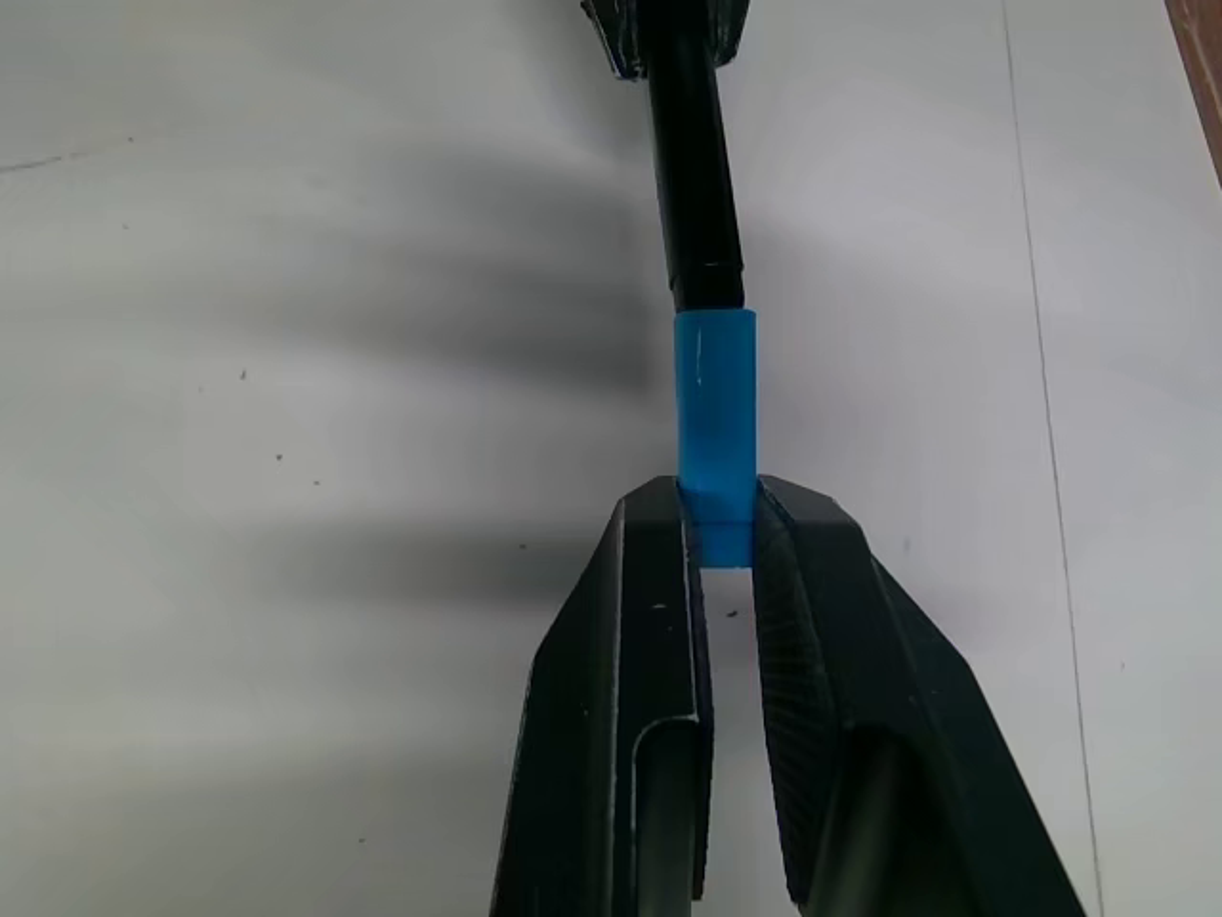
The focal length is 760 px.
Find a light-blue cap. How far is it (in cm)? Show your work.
Position in the image: (716, 421)
Opposite edges: (714, 310), (717, 566)
Apparent size = √((717 − 714)² + (566 − 310)²) = 256 px
True size ≈ 3.2 cm
Distance from the camera = focal length × true size / apparent size = 760 × 3.2 / 256 = 9.5 cm
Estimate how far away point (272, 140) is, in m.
0.140
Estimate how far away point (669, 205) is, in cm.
10.3
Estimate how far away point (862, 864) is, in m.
0.063
